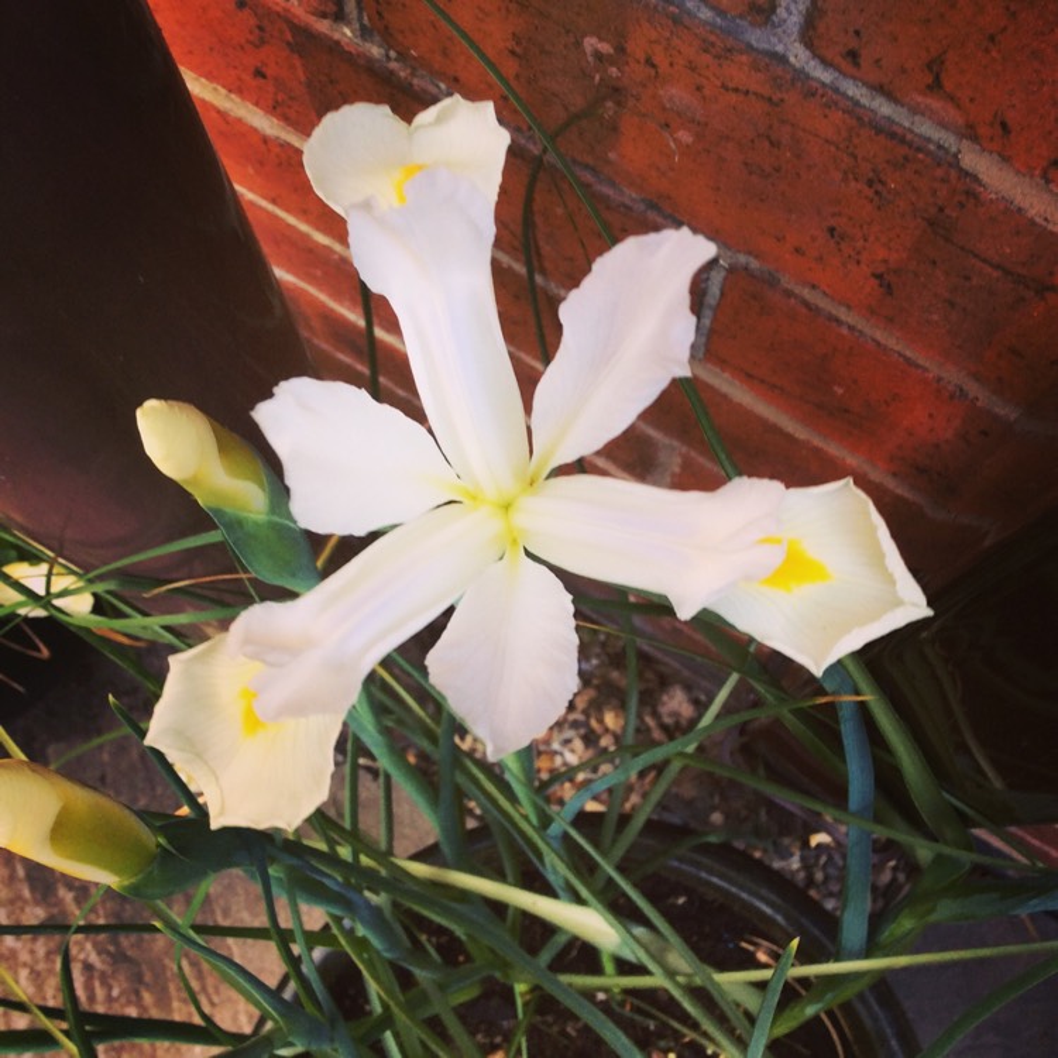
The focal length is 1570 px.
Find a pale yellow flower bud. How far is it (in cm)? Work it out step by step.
Location: (202, 456)
Endpoints: (138, 408), (267, 507)
Size in pixels = sqrt((267 - 138)**2 + (507 - 408)**2) = 163 px
Physical size ~ 2.1 cm
Depth = focal length * physical size / size in pixels = 1570 * 2.1 / 163 = 20.2 cm
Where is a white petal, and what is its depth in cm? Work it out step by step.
Location: (450, 322)
Endpoints: (411, 181), (501, 497)
Size in pixels = sqrt((501 - 411)**2 + (497 - 181)**2) = 329 px
Physical size ~ 4.4 cm
Depth = focal length * physical size / size in pixels = 1570 * 4.4 / 329 = 21.0 cm
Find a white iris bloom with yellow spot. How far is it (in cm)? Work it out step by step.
Location: (493, 493)
Endpoints: (188, 769), (713, 250)
Size in pixels = sqrt((713 - 188)**2 + (769 - 250)**2) = 738 px
Physical size ~ 9.6 cm
Depth = focal length * physical size / size in pixels = 1570 * 9.6 / 738 = 20.4 cm
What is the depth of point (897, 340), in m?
0.288
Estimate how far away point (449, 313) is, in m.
0.209
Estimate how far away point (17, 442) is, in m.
0.286
